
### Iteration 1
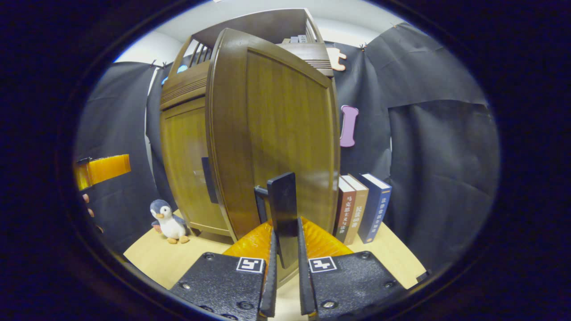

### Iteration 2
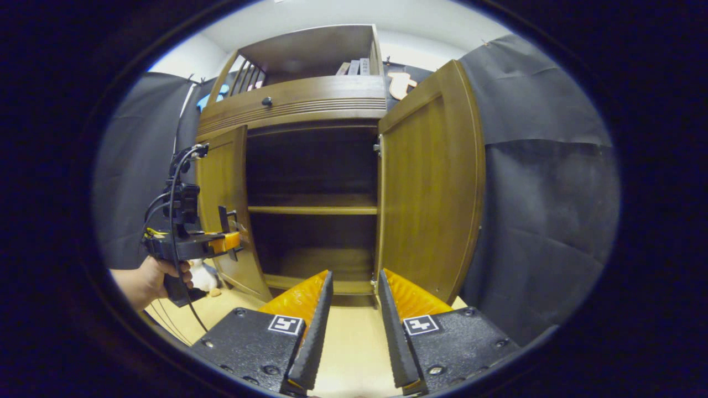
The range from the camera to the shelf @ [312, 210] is 0.397m.
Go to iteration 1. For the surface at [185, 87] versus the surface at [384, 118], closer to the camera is the surface at [185, 87].
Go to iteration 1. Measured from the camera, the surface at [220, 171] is 0.126m away.
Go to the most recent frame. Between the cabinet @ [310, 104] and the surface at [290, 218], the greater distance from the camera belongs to the surface at [290, 218].
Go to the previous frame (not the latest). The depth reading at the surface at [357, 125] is 0.901m.
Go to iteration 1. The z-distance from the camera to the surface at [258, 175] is 0.154m.
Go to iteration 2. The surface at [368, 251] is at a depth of 0.735m.
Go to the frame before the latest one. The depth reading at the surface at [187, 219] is 0.446m.
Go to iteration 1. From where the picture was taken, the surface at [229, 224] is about 0.134m away.
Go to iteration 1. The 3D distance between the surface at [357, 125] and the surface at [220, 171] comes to 1.015m.
